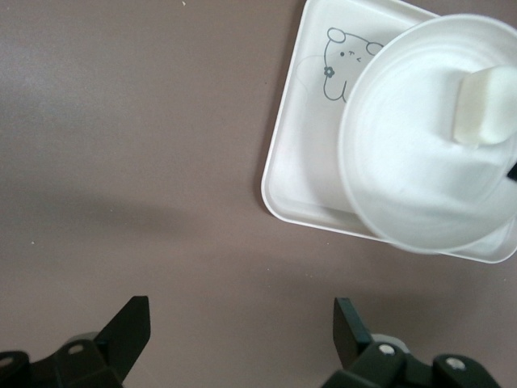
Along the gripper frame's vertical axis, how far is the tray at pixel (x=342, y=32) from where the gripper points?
Up: 0.202 m
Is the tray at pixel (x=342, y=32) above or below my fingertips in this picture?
Above
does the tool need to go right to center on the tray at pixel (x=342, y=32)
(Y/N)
Y
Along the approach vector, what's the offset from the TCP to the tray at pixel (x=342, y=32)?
Around 0.140 m
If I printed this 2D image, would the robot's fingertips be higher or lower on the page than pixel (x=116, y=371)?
Higher
